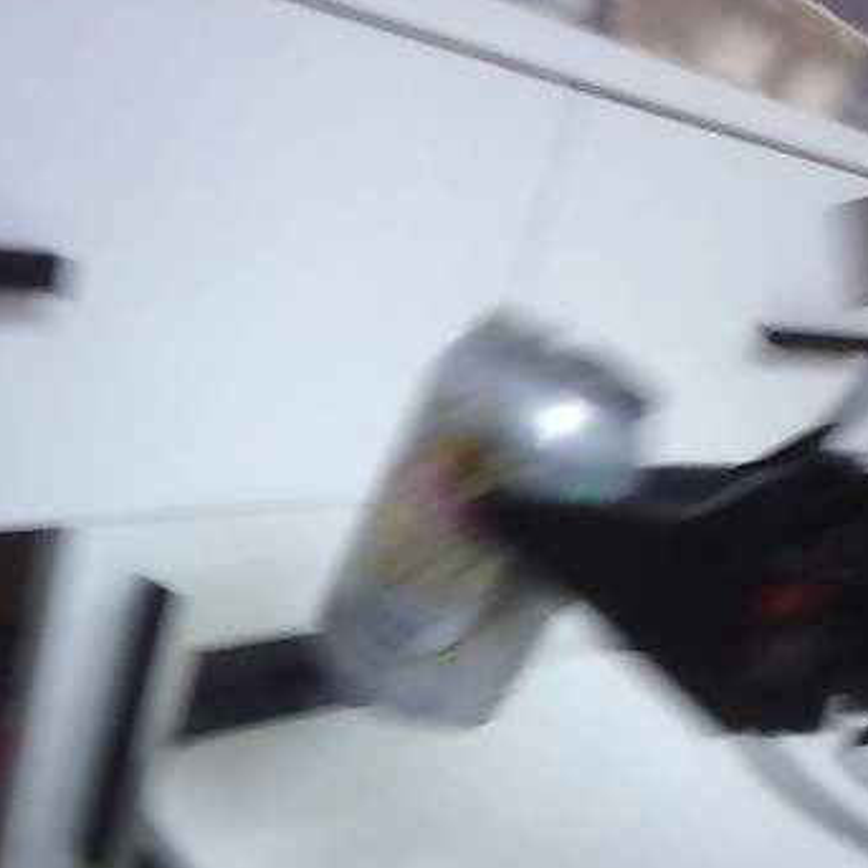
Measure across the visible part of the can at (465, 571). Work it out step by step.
Actual size ≈ 11.5 cm
Opposite edges: (401, 712), (567, 351)
Size in the image = √((567 - 401)² + (712 - 351)²) = 397 px
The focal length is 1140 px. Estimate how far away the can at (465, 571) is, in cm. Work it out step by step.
Depth = focal length · actual size / size in the image = 1140 · 11.5 / 397 = 33.0 cm
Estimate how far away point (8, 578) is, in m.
0.926
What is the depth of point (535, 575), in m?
0.297
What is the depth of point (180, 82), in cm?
37.5
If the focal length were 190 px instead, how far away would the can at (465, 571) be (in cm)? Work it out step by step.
Depth = focal length · actual size / size in the image = 190 · 11.5 / 397 = 5.5 cm
